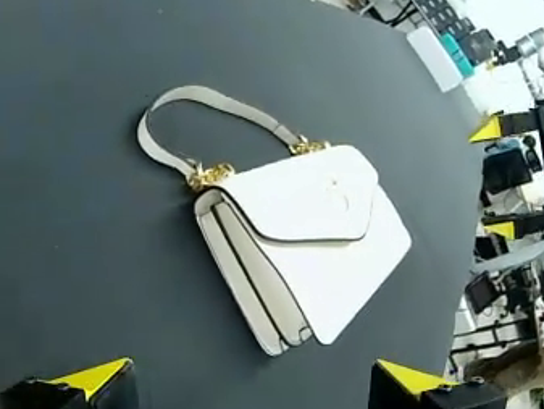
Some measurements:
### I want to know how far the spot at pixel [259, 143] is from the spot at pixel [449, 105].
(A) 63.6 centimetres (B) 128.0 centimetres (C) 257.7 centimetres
B

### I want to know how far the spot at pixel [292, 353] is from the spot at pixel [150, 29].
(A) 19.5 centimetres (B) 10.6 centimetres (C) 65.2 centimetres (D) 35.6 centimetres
D

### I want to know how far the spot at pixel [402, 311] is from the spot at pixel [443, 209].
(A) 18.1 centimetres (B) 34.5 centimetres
B

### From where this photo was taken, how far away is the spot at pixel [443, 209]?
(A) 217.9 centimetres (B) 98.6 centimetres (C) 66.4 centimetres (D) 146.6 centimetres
C

